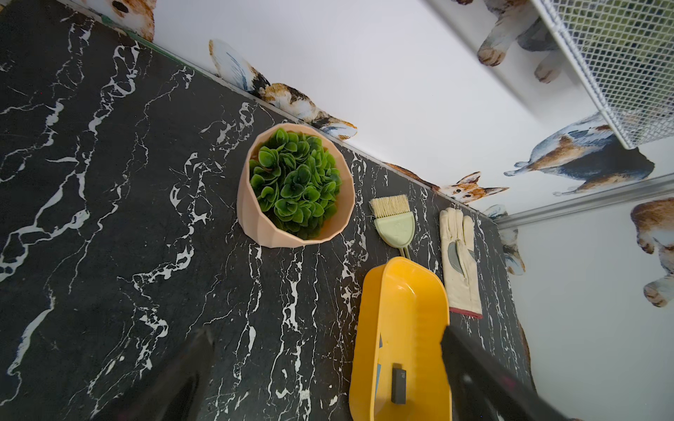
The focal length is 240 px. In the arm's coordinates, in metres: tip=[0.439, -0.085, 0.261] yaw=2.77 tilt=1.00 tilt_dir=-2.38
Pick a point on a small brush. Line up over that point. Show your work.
Small brush: at (394, 222)
Where the gripper would land: (218, 321)
Offset right in the image ≈ 0.312 m
Offset up in the image ≈ 0.170 m
Image right, in the arm's axes = (cos(yaw), sin(yaw)) = (cos(2.77), sin(2.77)) = (-0.932, 0.363)
Image up, in the arm's axes = (-sin(yaw), cos(yaw)) = (-0.363, -0.932)
Move = offset right × image right + offset up × image up = 0.312 × (-0.932, 0.363) + 0.170 × (-0.363, -0.932) = (-0.352, -0.045) m
New position = tip + move = (0.439, -0.085) + (-0.352, -0.045) = (0.087, -0.130) m
Distance to move = √((-0.352)² + (-0.045)²) = 0.355 m
Already lined up (within 0.02 m)? 0.355 ≥ 0.02, so no
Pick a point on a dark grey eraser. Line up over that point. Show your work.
Dark grey eraser: at (398, 385)
Where the gripper would land: (218, 321)
Offset right in the image ≈ 0.279 m
Offset up in the image ≈ -0.092 m
Image right, in the arm's axes = (cos(yaw), sin(yaw)) = (cos(2.77), sin(2.77)) = (-0.932, 0.363)
Image up, in the arm's axes = (-sin(yaw), cos(yaw)) = (-0.363, -0.932)
Move = offset right × image right + offset up × image up = 0.279 × (-0.932, 0.363) + (-0.092) × (-0.363, -0.932) = (-0.227, 0.187) m
New position = tip + move = (0.439, -0.085) + (-0.227, 0.187) = (0.212, 0.102) m
Distance to move = √((-0.227)² + 0.187²) = 0.294 m
Already lined up (within 0.02 m)? 0.294 ≥ 0.02, so no
